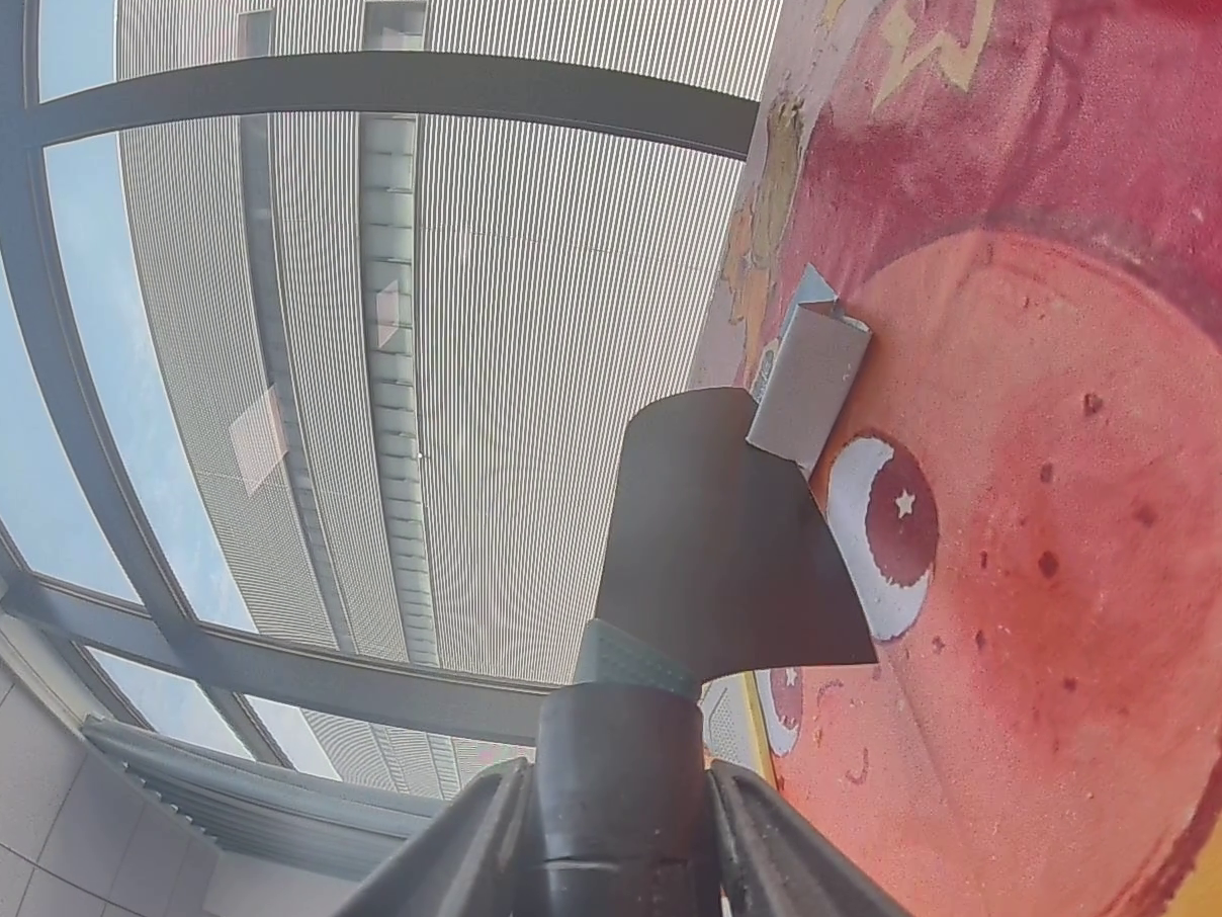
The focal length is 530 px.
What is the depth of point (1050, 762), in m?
0.072
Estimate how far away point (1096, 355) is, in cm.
7.5
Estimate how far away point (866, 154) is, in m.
0.166
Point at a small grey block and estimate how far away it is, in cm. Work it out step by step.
Pixel: (807, 379)
Opposite edges: (777, 455), (838, 305)
Apparent size = √((838 - 777)² + (455 - 305)²) = 162 px
Real size ≈ 5.7 cm
Depth = focal length · real size / apparent size = 530 · 5.7 / 162 = 18.6 cm
